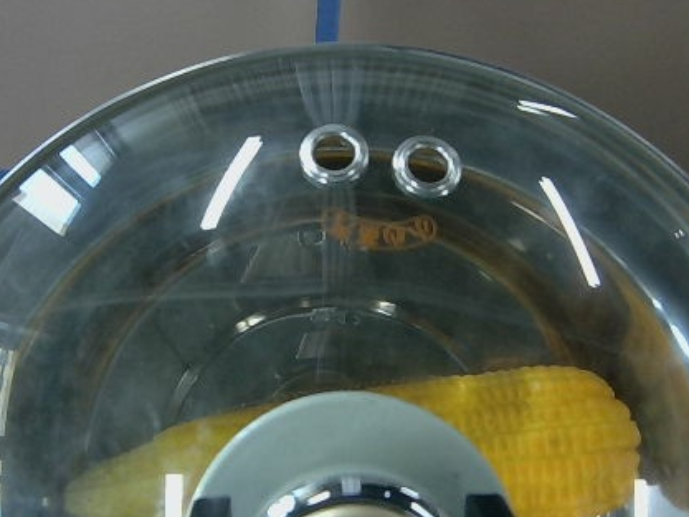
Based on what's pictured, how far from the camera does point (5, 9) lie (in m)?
0.339

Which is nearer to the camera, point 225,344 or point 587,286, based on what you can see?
point 587,286

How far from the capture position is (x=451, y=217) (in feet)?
0.771

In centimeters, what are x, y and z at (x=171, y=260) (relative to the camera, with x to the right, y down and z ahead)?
(-5.4, 0.1, 23.4)

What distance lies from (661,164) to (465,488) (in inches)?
4.10

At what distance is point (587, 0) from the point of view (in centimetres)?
35.0

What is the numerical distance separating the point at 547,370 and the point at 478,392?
0.023m

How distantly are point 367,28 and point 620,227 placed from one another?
0.175 m

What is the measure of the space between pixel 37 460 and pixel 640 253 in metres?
0.181

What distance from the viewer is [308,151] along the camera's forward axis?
0.221 m

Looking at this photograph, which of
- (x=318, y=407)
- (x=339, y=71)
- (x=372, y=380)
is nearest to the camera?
(x=318, y=407)

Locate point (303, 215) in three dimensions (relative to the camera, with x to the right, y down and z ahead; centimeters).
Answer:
(-1.3, -1.4, 24.0)

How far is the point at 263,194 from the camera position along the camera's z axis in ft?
0.756

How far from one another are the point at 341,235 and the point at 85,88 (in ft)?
0.529

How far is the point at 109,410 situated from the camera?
0.770 ft

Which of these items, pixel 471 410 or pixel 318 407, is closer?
pixel 318 407

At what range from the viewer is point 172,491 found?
0.232 meters

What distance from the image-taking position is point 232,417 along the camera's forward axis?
0.792 feet

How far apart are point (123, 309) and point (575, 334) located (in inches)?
5.55

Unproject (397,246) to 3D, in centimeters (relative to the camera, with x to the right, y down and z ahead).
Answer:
(1.7, -0.4, 25.0)

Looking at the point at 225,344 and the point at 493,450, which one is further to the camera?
the point at 225,344

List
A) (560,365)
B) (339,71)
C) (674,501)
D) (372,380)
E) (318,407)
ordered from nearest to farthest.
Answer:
(318,407), (339,71), (674,501), (560,365), (372,380)

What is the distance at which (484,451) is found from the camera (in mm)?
234
